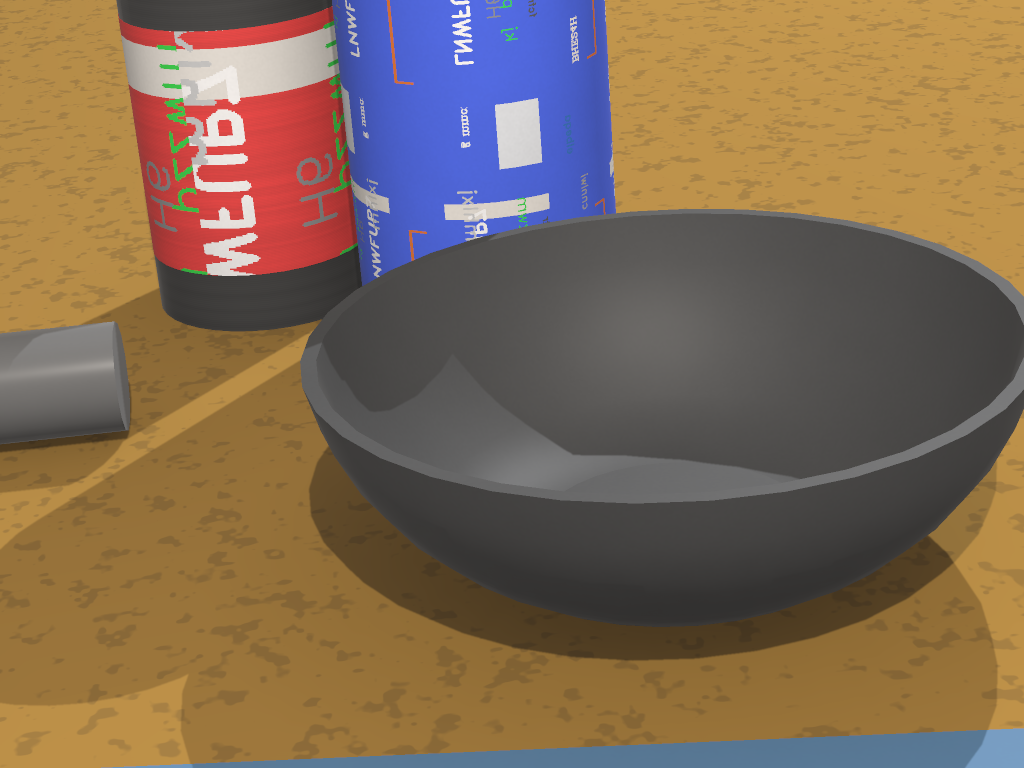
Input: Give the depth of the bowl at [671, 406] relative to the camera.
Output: 43.8 cm
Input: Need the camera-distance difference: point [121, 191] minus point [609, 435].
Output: 19.4 cm
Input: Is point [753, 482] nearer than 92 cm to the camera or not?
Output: Yes
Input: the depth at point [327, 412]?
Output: 36.2 cm
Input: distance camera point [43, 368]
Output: 45.0 cm
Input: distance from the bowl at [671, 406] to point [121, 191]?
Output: 25.2 cm
